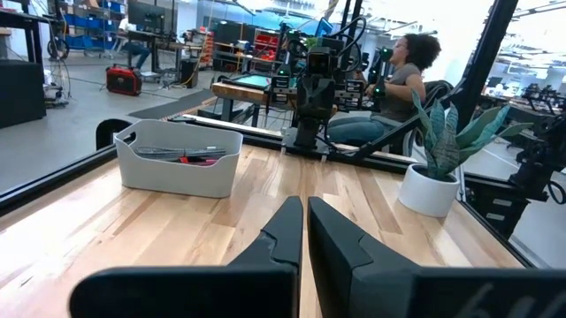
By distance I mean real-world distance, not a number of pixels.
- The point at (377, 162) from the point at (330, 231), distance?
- 71.5 cm.
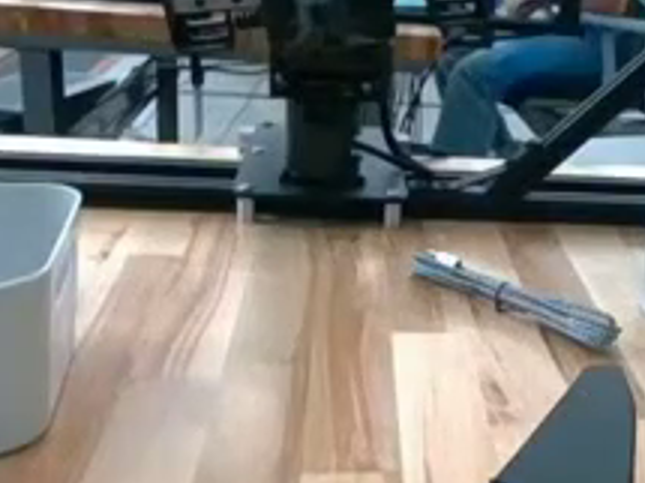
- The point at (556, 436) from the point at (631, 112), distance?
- 76.6 cm.
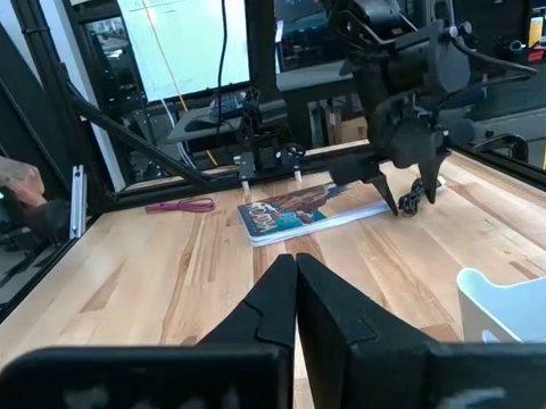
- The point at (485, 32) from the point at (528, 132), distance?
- 160.0 cm.
